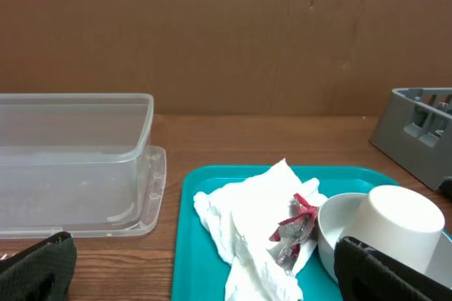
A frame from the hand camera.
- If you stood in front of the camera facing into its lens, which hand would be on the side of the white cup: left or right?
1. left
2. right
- 1
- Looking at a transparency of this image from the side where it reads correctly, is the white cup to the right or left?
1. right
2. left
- 1
